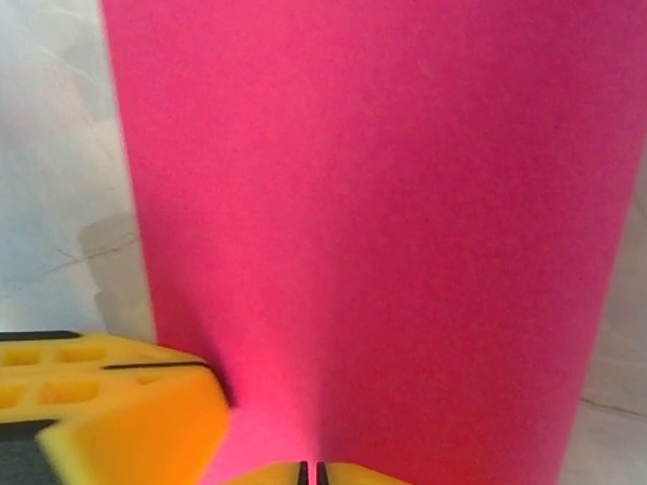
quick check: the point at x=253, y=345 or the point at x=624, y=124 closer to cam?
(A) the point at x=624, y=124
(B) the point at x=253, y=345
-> (A) the point at x=624, y=124
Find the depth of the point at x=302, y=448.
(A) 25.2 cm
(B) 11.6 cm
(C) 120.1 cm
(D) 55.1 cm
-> (B) 11.6 cm
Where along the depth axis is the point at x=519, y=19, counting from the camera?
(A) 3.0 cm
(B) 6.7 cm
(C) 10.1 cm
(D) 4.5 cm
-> (B) 6.7 cm
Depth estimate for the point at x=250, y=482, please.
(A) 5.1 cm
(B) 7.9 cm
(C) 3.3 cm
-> (B) 7.9 cm
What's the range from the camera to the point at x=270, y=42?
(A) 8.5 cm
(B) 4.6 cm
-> (A) 8.5 cm
